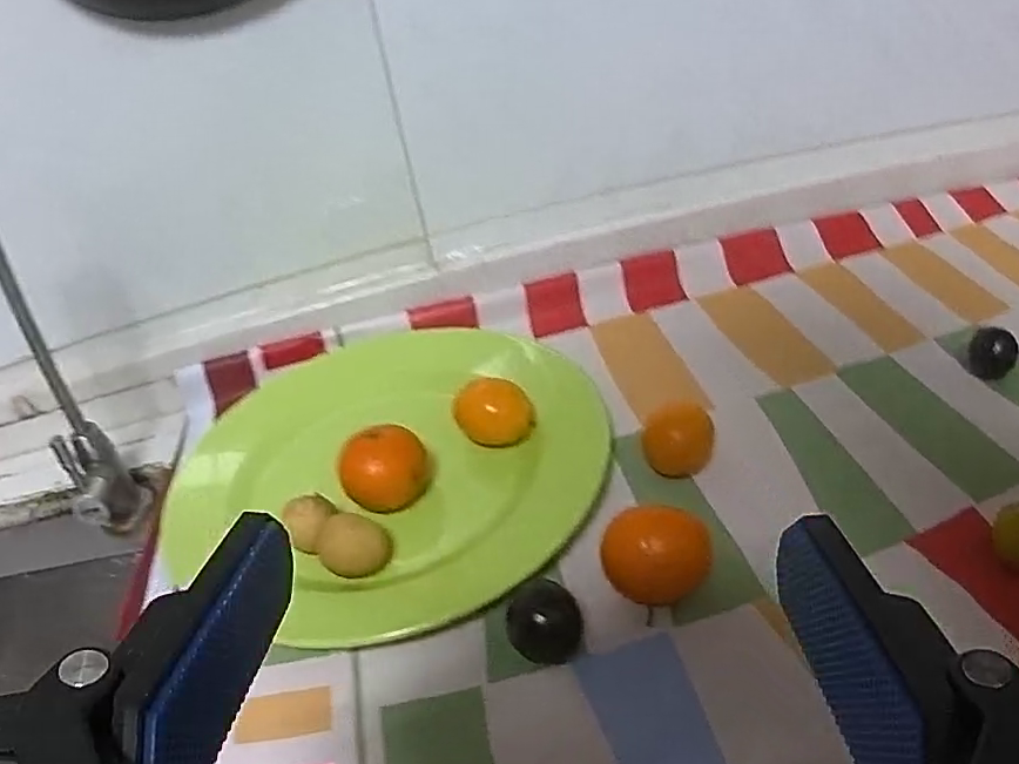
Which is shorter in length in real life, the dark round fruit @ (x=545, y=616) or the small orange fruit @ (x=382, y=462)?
the dark round fruit
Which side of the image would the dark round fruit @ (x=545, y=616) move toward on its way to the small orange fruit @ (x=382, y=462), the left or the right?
left
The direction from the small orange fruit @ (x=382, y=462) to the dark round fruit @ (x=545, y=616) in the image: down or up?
down
